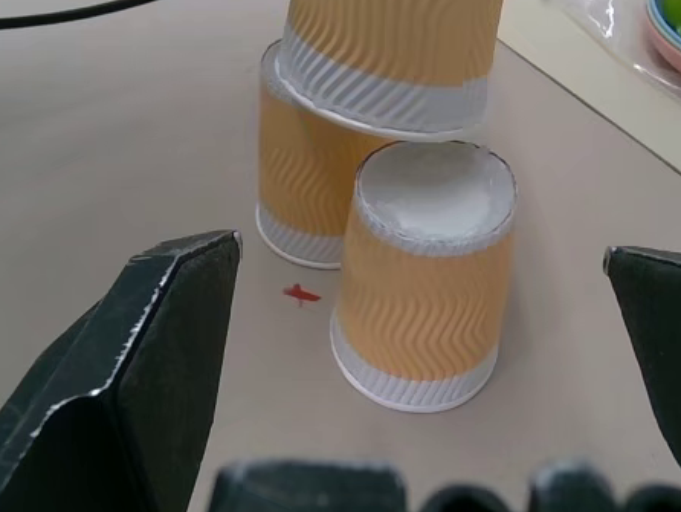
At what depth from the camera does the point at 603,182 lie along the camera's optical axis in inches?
12.72

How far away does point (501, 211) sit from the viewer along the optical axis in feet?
0.608

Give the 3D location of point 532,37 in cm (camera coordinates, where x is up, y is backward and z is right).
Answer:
(15.9, -42.5, 14.0)

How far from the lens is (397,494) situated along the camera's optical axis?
2.12 inches

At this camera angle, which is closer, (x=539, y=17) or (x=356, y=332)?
(x=356, y=332)

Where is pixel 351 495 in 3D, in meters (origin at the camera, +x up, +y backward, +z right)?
(-0.020, -0.052, 0.001)

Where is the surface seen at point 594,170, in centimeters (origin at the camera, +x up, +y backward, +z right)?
(4.8, -33.0, 14.3)

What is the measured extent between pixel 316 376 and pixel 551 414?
9.3 centimetres

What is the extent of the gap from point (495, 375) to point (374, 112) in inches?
4.90

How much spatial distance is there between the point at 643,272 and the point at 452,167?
0.115 meters

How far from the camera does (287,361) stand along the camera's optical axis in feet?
0.821

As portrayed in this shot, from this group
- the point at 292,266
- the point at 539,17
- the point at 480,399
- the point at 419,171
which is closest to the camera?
the point at 419,171

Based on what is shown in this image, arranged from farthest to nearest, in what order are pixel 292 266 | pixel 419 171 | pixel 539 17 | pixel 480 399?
pixel 539 17 → pixel 292 266 → pixel 480 399 → pixel 419 171

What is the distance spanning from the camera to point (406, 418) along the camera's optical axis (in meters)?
0.235

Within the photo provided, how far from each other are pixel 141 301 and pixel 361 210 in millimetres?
124

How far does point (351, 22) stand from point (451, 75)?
0.033 meters

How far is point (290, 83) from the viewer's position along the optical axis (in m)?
0.199

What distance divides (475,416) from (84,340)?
194 millimetres

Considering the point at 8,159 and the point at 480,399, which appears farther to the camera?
the point at 8,159

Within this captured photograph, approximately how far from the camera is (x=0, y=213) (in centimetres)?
30.1

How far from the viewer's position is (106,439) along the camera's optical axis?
6.2 centimetres

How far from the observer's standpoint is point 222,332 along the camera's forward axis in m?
0.094
